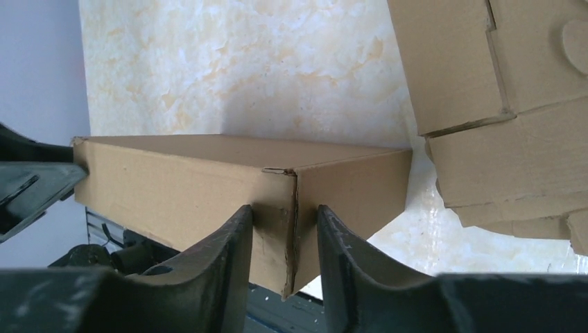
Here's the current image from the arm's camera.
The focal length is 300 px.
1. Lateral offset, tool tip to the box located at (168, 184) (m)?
0.074 meters left.
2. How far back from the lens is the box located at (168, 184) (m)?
0.185 meters.
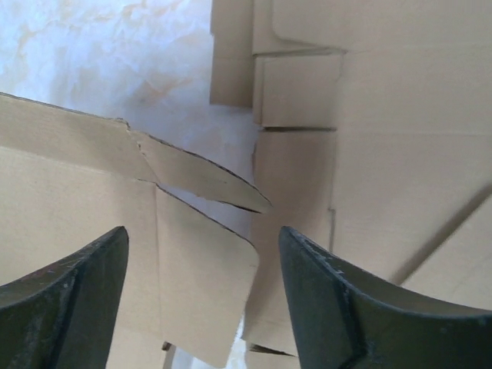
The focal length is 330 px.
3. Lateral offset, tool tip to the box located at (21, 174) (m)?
0.104 meters left.
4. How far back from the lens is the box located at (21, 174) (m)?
0.186 meters.
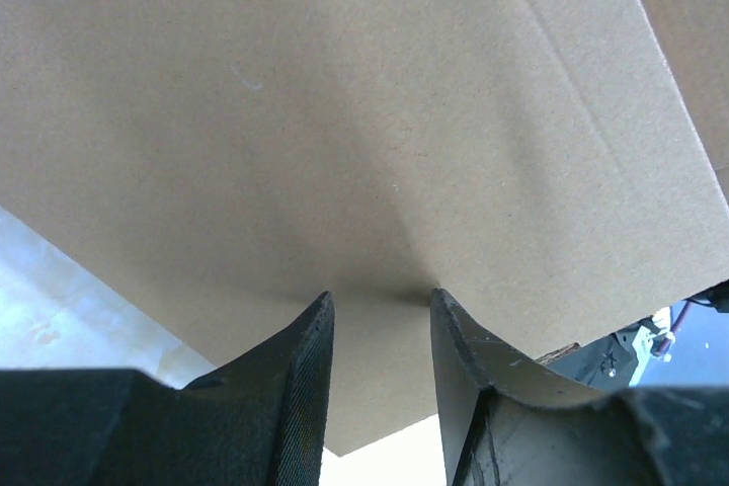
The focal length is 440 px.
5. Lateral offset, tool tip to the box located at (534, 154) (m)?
0.045 meters right.
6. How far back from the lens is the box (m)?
0.131 meters.
